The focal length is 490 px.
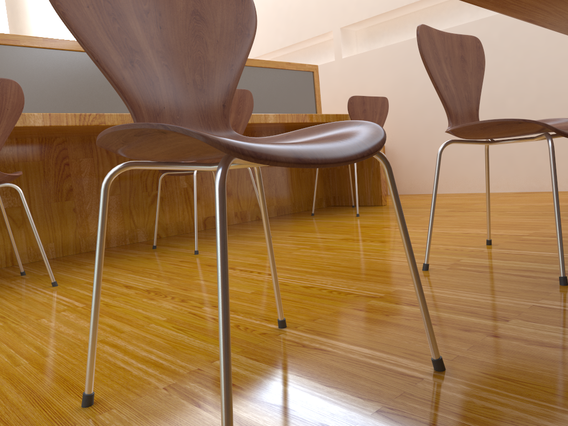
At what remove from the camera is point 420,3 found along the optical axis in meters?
3.79

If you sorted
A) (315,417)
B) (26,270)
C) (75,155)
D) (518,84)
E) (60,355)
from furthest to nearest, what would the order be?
(518,84) → (75,155) → (26,270) → (60,355) → (315,417)

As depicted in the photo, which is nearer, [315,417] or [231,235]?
[315,417]

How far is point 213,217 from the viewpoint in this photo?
2.90 m

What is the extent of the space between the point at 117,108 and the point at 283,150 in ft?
7.22

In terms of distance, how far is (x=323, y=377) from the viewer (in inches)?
30.4

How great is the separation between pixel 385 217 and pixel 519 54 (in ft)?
5.16

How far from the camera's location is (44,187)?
226 cm

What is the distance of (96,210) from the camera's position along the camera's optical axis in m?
2.42

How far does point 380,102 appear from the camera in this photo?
295cm

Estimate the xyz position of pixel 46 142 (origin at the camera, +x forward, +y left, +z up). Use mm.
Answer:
(2259, 1091, 322)

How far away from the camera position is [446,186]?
376 cm

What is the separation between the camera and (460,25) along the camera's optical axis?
11.5 feet

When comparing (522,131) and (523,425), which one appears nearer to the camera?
(523,425)

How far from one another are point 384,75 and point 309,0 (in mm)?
1101

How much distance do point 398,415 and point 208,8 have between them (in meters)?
0.73

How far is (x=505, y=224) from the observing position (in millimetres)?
2065

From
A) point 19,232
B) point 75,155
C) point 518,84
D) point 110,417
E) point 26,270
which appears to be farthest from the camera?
point 518,84

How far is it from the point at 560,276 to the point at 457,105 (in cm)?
57

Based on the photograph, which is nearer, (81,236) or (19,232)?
(19,232)

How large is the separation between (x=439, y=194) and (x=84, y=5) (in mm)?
3328

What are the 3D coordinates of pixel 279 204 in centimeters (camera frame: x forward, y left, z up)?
(325, 3, 5)

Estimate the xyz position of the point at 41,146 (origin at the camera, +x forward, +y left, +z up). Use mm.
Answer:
(2244, 1107, 305)
